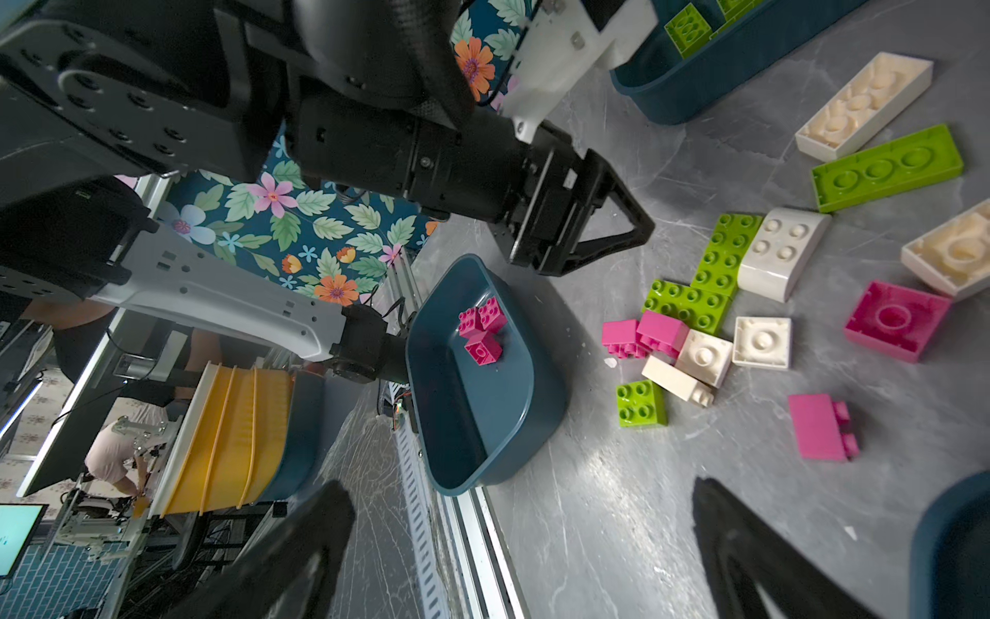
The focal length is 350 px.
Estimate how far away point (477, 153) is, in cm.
17.7
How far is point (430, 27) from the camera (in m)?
0.12
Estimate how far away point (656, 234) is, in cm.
33.5
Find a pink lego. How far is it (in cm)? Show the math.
Pixel: (895, 319)
Edges: (883, 352), (908, 288)
Apparent size = √((908 − 883)² + (352 − 288)²) = 69 px
Real size ≈ 3.6 cm
Distance = focal length × real size / apparent size = 350 × 3.6 / 69 = 18.3 cm
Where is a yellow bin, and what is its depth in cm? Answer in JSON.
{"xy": [238, 439], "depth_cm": 63.3}
